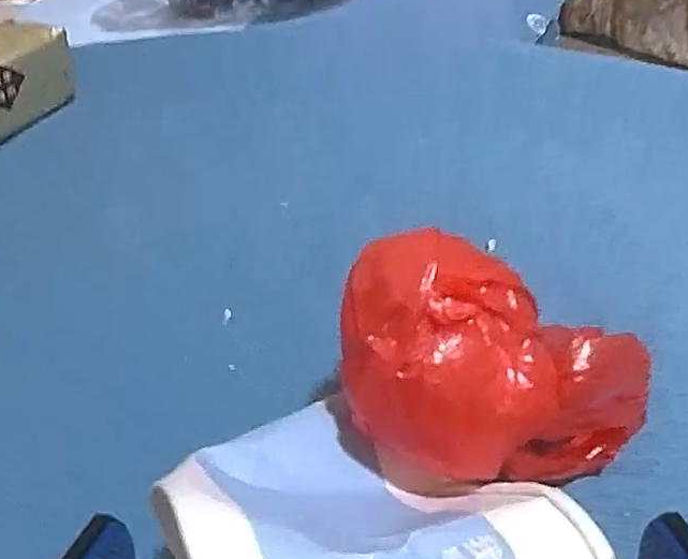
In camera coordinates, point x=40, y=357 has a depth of 214 mm.
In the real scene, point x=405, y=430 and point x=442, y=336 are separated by 21 mm, point to point.
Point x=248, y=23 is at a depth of 505 mm.
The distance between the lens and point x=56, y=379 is 206 mm.
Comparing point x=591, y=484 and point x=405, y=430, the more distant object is point x=591, y=484.
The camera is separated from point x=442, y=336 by 134 mm.
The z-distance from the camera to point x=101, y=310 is 231 mm.
